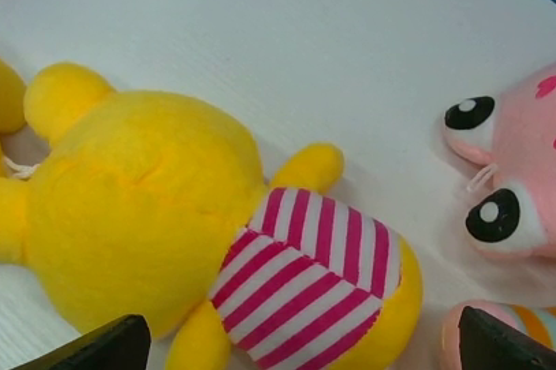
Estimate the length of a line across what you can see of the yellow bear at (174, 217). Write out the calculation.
Physical size ≈ 19.7 cm
Edge pixels: (26, 114), (387, 365)
Size in the image = √((387 − 26)² + (365 − 114)²) = 440 px
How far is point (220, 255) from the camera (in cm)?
22.1
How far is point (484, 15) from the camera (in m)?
0.332
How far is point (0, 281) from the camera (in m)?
0.281
